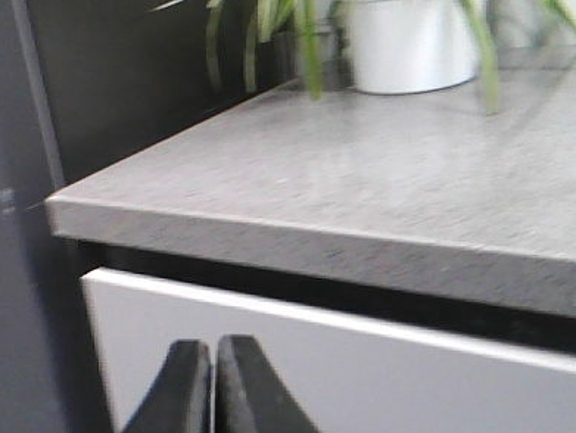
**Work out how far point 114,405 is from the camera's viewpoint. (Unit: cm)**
71 centimetres

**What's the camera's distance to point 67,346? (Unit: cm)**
76 centimetres

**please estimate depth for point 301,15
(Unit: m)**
0.81 metres

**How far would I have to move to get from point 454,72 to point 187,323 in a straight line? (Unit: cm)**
44 centimetres

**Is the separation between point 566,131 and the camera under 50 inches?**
yes

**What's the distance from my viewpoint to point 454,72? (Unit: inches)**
34 inches

